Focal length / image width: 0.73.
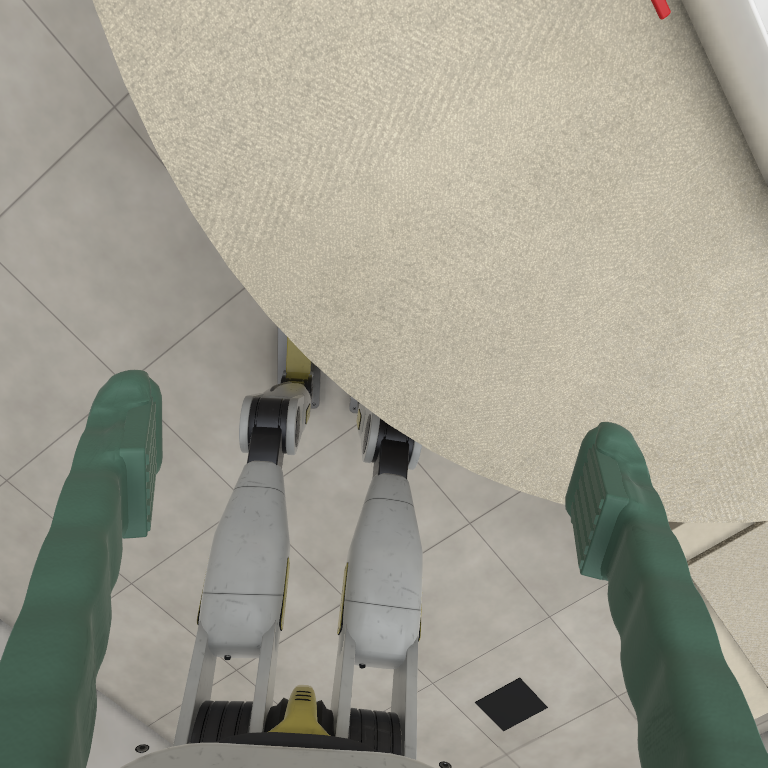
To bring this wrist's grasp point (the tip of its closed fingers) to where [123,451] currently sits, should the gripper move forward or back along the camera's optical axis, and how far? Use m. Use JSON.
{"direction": "back", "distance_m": 0.046}

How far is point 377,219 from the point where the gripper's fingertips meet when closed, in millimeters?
445

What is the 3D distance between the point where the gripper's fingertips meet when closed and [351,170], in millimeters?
450

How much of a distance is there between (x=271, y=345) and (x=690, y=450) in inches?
38.76

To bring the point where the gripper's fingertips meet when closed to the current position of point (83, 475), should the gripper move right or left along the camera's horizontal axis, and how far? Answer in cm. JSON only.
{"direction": "left", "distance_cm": 6.1}

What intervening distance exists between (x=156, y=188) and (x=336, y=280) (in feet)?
2.839

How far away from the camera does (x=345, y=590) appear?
76.2 cm

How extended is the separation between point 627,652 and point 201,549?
167.8 centimetres

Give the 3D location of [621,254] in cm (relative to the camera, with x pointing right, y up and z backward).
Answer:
(25.2, 13.7, -60.3)

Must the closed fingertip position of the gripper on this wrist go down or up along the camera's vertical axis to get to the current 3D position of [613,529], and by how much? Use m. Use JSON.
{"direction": "down", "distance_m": 0.018}

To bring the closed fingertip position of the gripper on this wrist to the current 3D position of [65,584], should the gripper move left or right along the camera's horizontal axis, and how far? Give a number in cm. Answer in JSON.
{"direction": "left", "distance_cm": 4.9}

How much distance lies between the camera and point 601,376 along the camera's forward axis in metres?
0.656

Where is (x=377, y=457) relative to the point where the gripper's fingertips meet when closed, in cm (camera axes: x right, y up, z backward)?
(-0.7, -10.0, -73.5)

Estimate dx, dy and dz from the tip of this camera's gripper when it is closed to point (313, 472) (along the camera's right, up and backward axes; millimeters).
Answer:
(-189, -223, -1375)

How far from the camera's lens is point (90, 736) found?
0.086 metres

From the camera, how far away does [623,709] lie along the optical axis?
194.8cm

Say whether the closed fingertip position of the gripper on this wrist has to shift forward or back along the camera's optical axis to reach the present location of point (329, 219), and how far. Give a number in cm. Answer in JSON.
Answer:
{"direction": "forward", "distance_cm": 40.3}

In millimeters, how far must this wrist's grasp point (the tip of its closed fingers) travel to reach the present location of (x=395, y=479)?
695

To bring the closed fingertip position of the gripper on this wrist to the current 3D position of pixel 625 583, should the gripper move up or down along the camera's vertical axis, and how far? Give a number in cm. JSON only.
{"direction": "down", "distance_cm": 2.6}

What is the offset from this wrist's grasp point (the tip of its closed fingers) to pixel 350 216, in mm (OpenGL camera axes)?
(-31, 189, -403)
